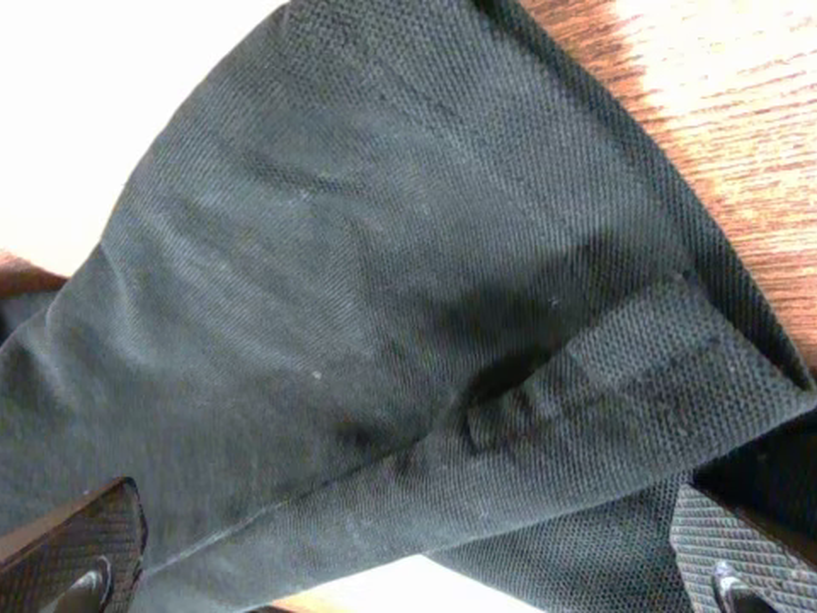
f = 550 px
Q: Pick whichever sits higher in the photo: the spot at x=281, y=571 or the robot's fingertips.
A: the robot's fingertips
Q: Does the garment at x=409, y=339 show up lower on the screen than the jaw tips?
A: no
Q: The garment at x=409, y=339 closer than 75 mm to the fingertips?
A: yes
